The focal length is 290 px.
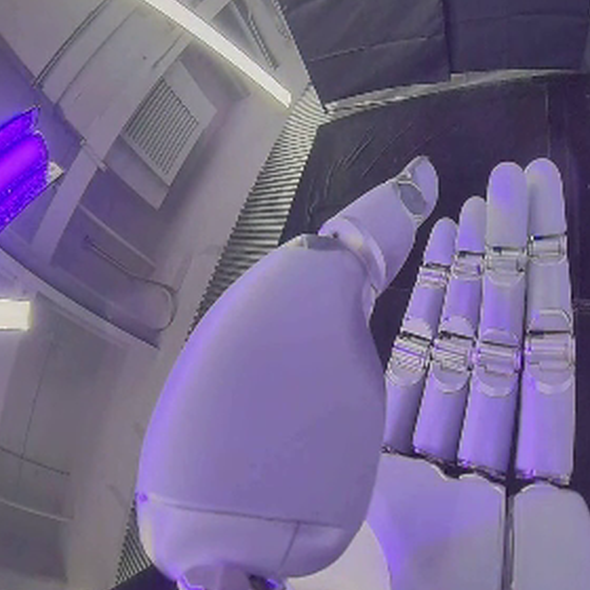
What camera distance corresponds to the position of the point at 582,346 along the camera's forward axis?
0.47 metres

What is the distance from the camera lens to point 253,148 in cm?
204.7

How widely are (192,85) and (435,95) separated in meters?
1.62

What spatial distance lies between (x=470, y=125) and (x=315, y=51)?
0.76 m

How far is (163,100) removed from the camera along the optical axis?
1681 millimetres

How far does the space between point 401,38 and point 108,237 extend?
1.86m

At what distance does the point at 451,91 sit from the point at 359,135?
440 millimetres

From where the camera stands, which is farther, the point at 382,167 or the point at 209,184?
the point at 209,184

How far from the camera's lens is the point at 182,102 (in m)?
1.78

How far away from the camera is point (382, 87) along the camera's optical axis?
1151 mm

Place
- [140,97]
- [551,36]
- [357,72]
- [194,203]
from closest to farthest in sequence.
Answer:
[551,36] < [357,72] < [140,97] < [194,203]

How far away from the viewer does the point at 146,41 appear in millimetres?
1465

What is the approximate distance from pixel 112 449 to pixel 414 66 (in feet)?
8.03

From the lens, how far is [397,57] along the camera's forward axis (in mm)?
1012

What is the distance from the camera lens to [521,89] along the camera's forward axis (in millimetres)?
770

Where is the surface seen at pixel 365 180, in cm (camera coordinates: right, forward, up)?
(26.6, 104.8, 35.9)

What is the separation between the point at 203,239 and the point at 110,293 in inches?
27.15

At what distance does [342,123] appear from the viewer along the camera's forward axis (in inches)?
50.19

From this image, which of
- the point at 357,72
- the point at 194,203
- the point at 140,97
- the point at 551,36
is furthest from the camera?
the point at 194,203

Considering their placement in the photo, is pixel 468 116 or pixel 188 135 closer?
pixel 468 116

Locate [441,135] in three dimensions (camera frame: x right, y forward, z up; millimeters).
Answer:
(535, 913, 488)

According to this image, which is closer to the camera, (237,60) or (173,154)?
(237,60)

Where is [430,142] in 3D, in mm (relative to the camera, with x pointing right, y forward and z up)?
(498, 932, 469)
